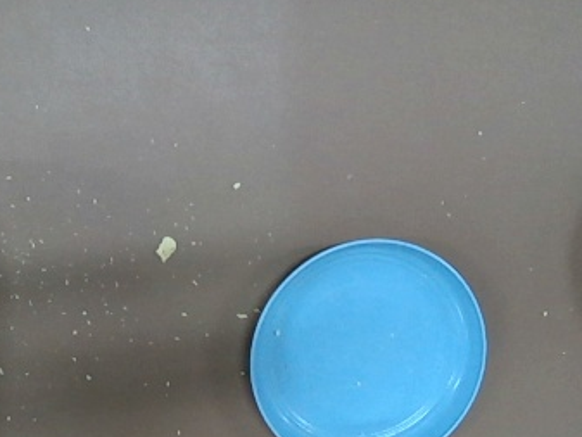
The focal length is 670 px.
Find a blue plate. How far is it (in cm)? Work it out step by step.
Pixel: (368, 348)
Edges: (253, 356), (486, 356)
Apparent size = 486 − 253 = 233 px
Real size ≈ 19.6 cm
Distance = focal length × real size / apparent size = 670 × 19.6 / 233 = 56.4 cm
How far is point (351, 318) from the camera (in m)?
0.557
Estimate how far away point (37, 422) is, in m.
0.549
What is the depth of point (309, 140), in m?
0.537
